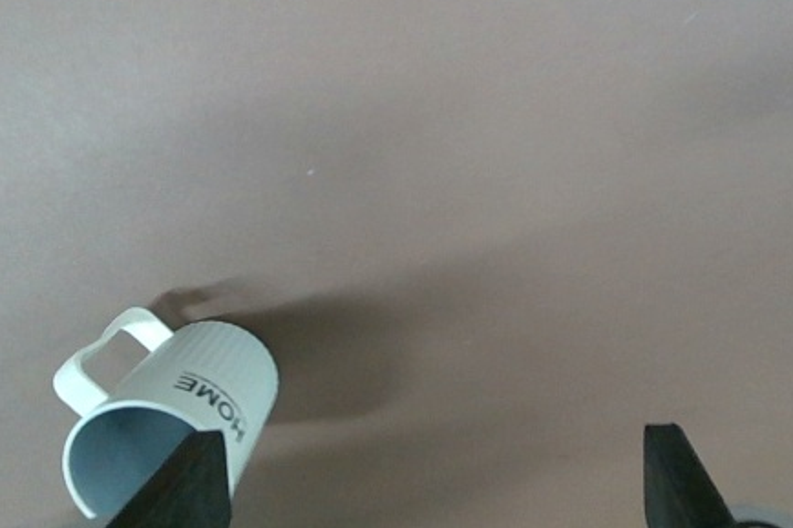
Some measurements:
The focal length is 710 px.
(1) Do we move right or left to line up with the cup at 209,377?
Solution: Left.
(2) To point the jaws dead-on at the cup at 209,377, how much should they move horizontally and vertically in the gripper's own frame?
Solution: 13.2 cm to the left and 6.7 cm down.
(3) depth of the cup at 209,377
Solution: 36.8 cm.
